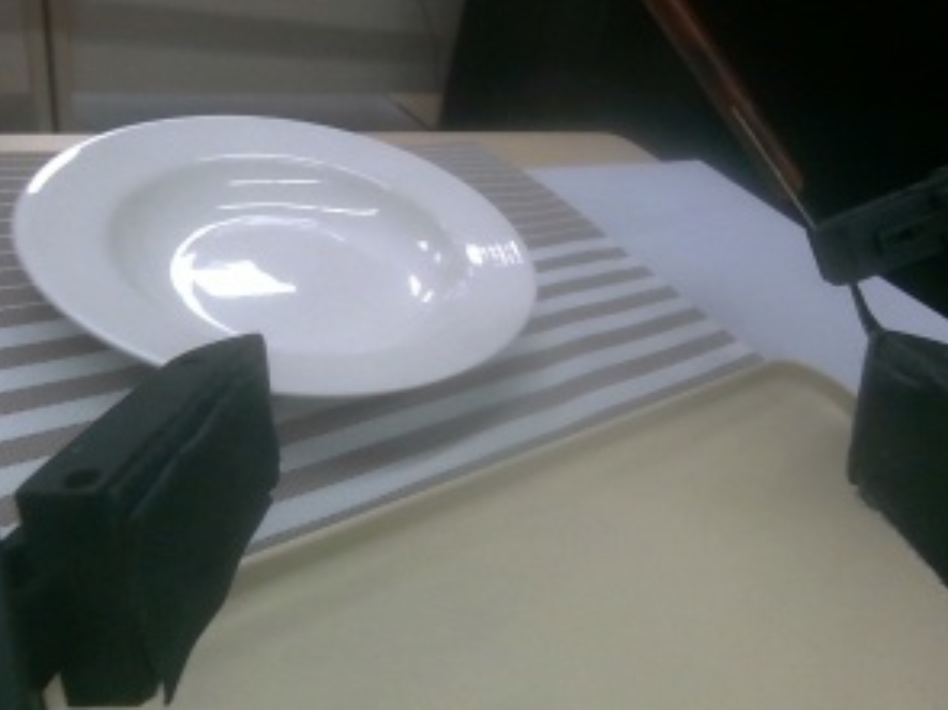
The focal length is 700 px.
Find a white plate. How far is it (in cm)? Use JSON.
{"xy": [207, 229], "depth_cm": 32.8}
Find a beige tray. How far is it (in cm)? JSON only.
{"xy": [663, 567], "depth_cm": 25.2}
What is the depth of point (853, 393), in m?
0.365
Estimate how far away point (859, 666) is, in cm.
24.2
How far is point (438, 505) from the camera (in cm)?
24.0
